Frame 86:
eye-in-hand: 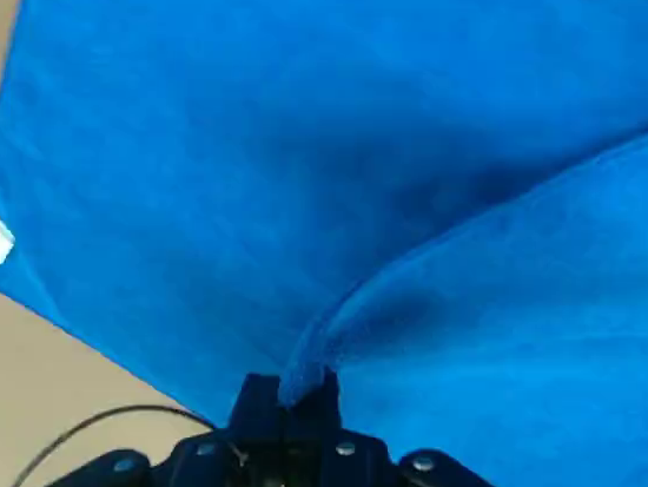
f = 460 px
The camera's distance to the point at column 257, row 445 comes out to 10.9 centimetres.
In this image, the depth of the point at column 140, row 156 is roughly 25.6 centimetres.
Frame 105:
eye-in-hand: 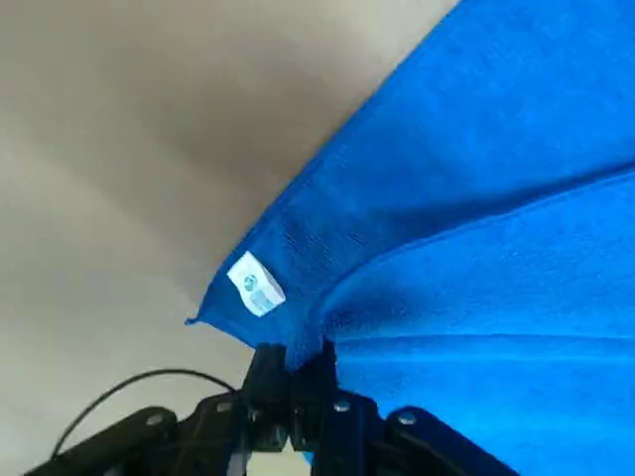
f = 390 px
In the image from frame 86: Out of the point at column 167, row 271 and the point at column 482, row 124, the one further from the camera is the point at column 167, row 271.
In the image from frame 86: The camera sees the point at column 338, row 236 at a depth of 25.1 centimetres.
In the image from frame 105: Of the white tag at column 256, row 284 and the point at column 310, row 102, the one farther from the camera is the white tag at column 256, row 284.
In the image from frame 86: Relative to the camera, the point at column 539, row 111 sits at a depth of 21.0 centimetres.
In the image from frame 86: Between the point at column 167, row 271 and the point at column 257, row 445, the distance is 19.3 centimetres.
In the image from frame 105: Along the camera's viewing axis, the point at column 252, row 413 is 10.9 centimetres out.
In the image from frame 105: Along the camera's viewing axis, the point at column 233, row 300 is 22.8 centimetres out.
